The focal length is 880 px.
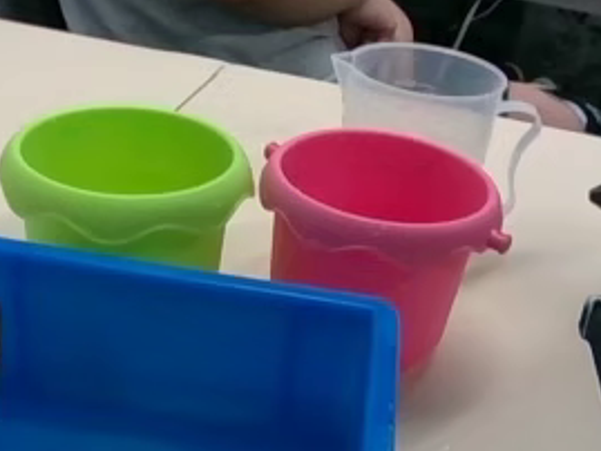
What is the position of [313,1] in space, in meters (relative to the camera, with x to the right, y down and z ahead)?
(0.013, -0.262, 1.051)

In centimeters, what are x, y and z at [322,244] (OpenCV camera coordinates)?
(0.8, 0.9, 37.7)

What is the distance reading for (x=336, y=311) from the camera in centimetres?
33.0

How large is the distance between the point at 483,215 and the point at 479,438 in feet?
0.33

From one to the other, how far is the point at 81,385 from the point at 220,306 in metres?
0.07

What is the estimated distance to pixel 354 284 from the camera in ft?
1.24

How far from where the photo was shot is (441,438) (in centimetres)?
39.4

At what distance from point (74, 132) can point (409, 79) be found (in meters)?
0.22

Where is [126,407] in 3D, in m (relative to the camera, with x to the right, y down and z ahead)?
(-0.073, 0.076, 0.357)

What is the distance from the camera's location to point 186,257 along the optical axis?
1.250 ft

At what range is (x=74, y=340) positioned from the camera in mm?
349

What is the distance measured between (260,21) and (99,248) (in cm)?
74.5

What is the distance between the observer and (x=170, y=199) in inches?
14.44

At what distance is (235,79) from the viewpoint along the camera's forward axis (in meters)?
0.78

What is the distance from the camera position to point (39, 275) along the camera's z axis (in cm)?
34.0

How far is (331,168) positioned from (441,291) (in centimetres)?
9.5

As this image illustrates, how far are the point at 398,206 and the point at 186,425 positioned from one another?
169 mm

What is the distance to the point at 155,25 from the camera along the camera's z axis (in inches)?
41.34
